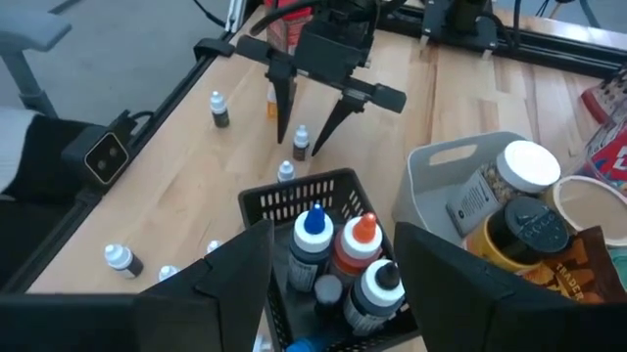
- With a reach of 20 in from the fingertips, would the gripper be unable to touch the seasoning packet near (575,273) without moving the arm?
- no
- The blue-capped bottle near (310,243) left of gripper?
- yes
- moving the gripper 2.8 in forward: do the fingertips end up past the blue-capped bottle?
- no
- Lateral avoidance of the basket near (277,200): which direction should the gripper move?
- right
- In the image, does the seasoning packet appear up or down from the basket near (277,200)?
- down
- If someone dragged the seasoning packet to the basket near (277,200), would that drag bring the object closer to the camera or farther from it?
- farther
